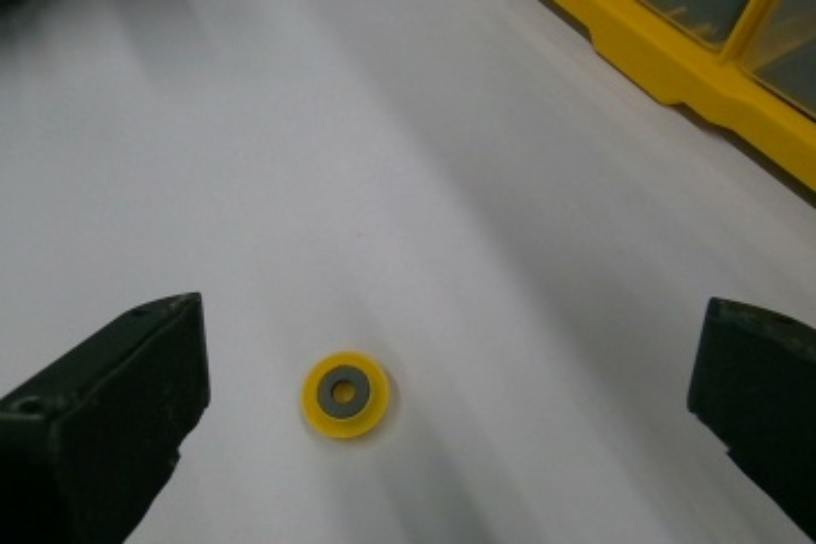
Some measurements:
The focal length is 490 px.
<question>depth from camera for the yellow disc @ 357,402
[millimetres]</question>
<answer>around 165 mm</answer>
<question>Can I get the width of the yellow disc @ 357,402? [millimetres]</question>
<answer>around 30 mm</answer>
